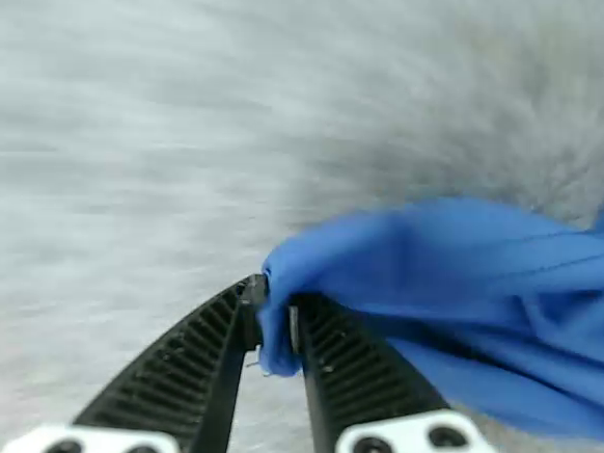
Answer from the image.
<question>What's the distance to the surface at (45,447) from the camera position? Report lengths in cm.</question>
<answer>Approx. 7.1cm.</answer>
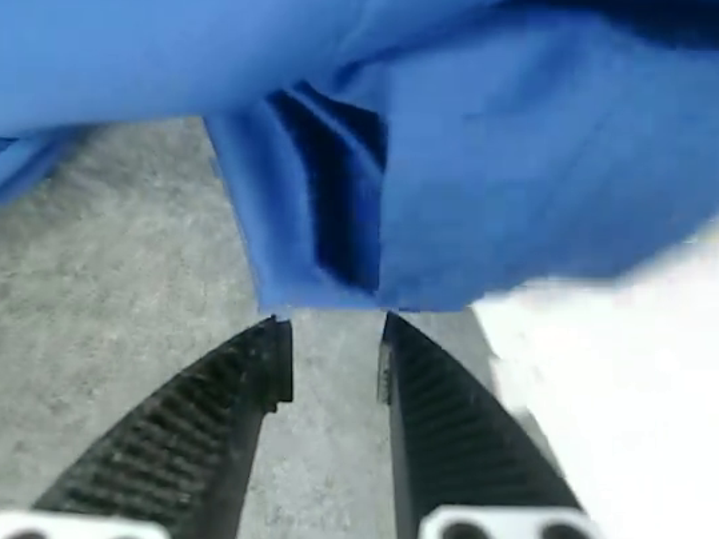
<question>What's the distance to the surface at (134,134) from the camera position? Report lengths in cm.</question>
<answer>Approx. 15.2cm.</answer>
